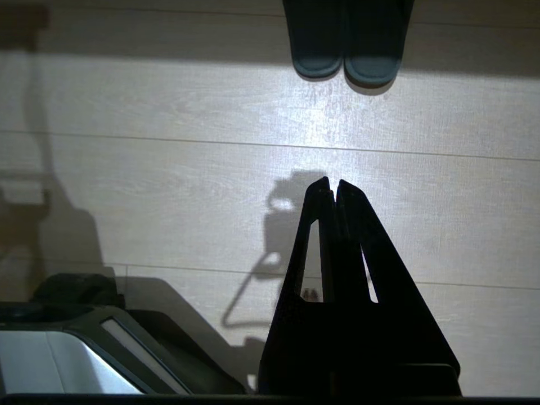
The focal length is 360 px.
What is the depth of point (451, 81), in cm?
54.4
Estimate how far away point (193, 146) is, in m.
0.55
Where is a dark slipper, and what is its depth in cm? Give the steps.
Location: (325, 58)
Endpoints: (289, 39), (342, 39)
Size in pixels = 342 - 289 = 53 px
True size ≈ 7.7 cm
Depth = focal length · true size / size in pixels = 360 · 7.7 / 53 = 52.3 cm
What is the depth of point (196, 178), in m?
0.55
